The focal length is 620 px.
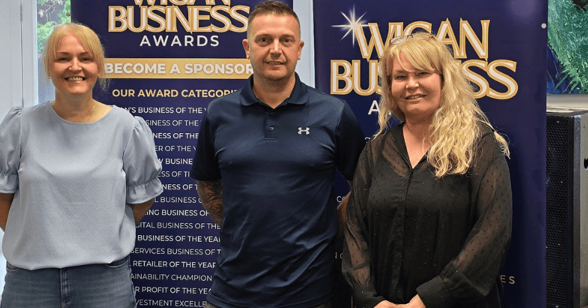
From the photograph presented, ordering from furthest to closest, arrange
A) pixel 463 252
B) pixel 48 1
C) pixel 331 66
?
pixel 48 1, pixel 331 66, pixel 463 252

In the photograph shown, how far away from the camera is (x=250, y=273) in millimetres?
1988

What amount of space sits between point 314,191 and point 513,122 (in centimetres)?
74

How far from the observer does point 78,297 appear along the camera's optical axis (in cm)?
199

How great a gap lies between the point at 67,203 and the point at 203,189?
508 millimetres

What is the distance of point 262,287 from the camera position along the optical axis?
1964 mm

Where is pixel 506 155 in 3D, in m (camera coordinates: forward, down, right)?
(2.00, 0.00, 0.69)

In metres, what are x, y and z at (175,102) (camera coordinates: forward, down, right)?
(2.71, -0.22, -0.52)

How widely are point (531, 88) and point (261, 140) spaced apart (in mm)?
934

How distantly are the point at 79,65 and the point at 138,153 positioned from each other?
34cm

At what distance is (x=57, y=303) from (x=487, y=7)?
5.72ft

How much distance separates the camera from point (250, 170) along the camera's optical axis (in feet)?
6.53

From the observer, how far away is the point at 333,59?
2.44 meters

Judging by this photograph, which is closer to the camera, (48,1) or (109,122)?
(109,122)

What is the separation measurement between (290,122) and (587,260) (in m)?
1.13

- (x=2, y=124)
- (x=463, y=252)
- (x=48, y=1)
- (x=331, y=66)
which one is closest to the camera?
(x=463, y=252)

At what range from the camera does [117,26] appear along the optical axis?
268 centimetres

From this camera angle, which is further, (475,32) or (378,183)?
(475,32)

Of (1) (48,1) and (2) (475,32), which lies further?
(1) (48,1)

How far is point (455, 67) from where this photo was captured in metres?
1.85

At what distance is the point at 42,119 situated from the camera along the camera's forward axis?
2054 mm

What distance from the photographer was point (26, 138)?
2.03 metres

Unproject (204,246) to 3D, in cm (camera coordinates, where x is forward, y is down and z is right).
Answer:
(274, 41, -39)
